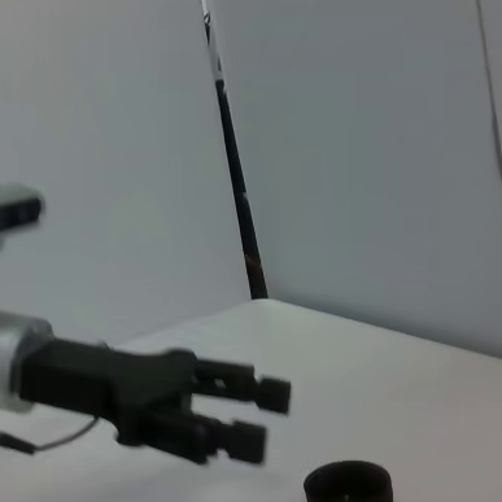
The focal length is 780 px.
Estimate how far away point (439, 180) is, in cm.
69.0
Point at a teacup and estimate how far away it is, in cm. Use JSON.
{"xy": [349, 493], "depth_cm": 47.9}
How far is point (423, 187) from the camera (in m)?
0.708
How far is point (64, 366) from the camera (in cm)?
44.1
